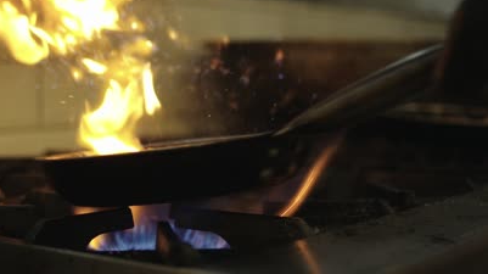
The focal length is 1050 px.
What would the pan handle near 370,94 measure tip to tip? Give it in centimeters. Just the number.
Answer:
19.5
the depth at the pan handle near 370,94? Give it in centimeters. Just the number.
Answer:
112.4
